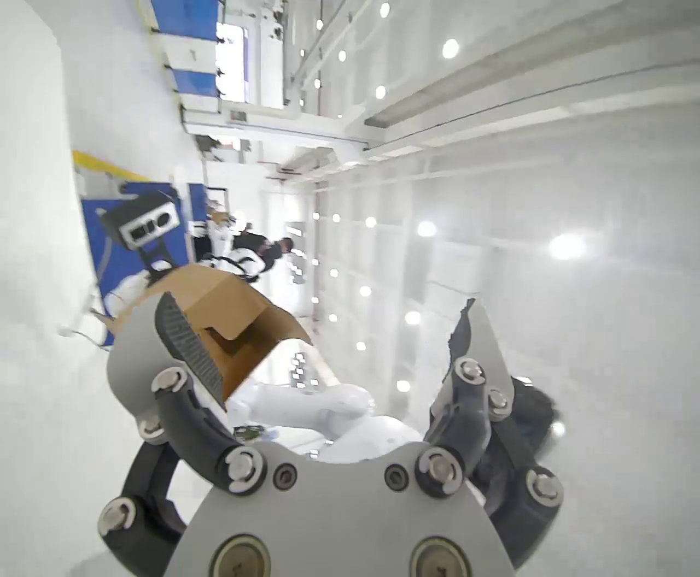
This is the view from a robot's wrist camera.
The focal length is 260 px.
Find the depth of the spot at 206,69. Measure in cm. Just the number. 406.5
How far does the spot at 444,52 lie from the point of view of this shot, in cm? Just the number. 331.9
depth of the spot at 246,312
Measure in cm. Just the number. 20.0
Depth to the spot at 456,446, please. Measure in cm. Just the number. 6.5
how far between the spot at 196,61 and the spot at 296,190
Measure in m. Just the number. 3.849
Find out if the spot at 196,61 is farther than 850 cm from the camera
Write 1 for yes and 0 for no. 0
